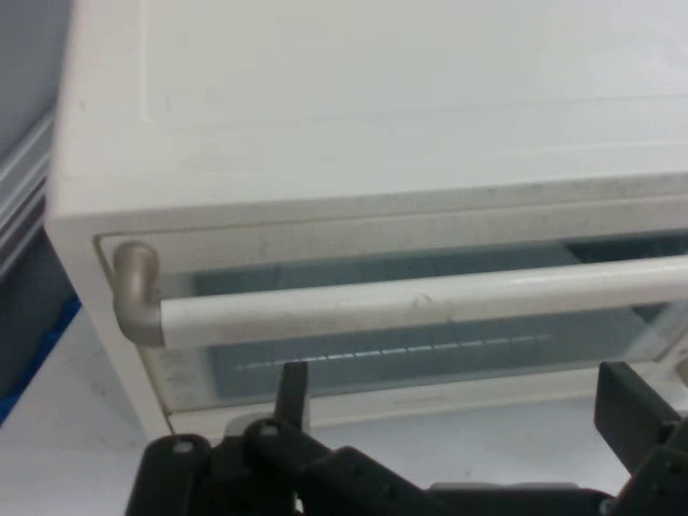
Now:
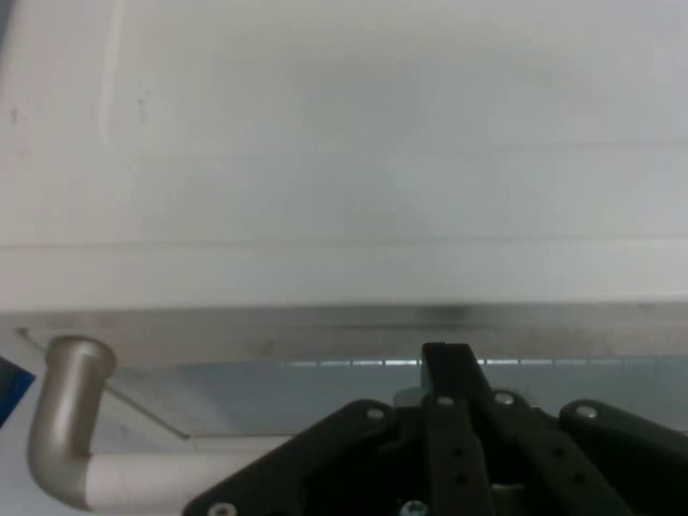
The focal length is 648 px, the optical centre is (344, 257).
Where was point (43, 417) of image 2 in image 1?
[121, 284]
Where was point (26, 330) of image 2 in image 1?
[99, 238]
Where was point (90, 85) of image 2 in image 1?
[129, 87]
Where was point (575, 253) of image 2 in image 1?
[455, 162]
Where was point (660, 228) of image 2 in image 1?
[502, 146]
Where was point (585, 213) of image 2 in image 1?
[458, 141]
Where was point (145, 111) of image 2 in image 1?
[170, 100]
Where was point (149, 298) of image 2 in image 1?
[192, 201]
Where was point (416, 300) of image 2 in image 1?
[363, 191]
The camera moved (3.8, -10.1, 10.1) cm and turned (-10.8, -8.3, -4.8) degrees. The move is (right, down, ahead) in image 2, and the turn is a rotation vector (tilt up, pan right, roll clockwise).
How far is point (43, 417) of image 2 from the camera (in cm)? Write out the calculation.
Match in image 1: (121, 284)
Lens distortion: small
With the camera's turn undone = (121, 284) rotated by (10.8, 8.3, 4.8) degrees = (223, 148)
Parallax in y = 148 - 417 = -269 px
Pixels from centre = 148 - 257 = -109 px
Depth = (focal length * move down - pixels from centre * move ahead) / parallax = (648 * (-10.1) - (-109) * 10.1) / (-269) = (-6544.8 - (-1100.9)) / (-269) = -5443.9 / (-269) = 20.2 cm
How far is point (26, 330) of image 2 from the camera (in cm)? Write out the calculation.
Match in image 1: (99, 238)
Lens distortion: small
With the camera's turn undone = (99, 238) rotated by (10.8, 8.3, 4.8) degrees = (204, 101)
Parallax in y = 101 - 330 = -229 px
Pixels from centre = 101 - 257 = -156 px
Depth = (focal length * move down - pixels from centre * move ahead) / parallax = (648 * (-10.1) - (-156) * 10.1) / (-229) = (-6544.8 - (-1575.6)) / (-229) = -4969.2 / (-229) = 21.7 cm
